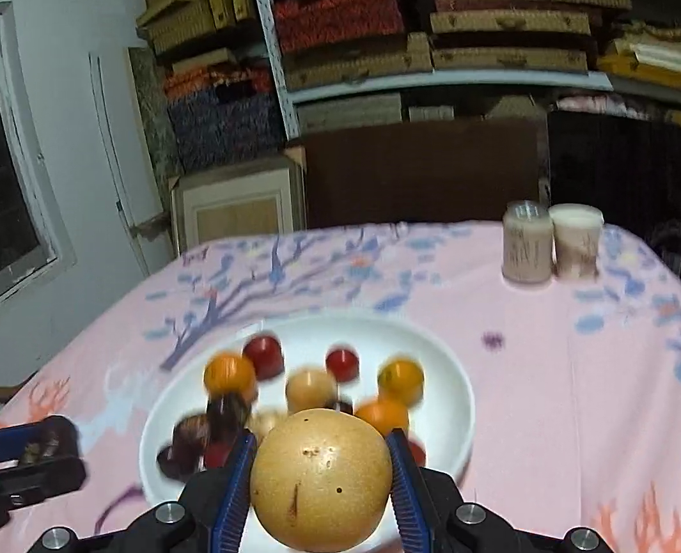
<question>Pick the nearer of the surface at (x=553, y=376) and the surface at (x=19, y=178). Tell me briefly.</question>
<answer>The surface at (x=553, y=376), it seems.</answer>
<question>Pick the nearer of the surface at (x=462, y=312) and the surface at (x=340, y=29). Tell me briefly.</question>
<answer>The surface at (x=462, y=312), it seems.</answer>
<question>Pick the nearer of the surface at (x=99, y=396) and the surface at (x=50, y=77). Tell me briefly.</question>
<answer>The surface at (x=99, y=396), it seems.</answer>
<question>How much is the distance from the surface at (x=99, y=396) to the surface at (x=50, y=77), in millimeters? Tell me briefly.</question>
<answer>Roughly 1424 mm.</answer>
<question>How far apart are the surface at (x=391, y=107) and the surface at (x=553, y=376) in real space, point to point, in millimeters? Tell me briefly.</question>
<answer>Around 1225 mm, point to point.</answer>
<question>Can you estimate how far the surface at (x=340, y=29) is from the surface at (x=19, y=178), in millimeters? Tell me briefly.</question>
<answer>Close to 1248 mm.</answer>
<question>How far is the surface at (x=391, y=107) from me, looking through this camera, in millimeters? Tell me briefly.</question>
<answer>About 1313 mm from the camera.</answer>
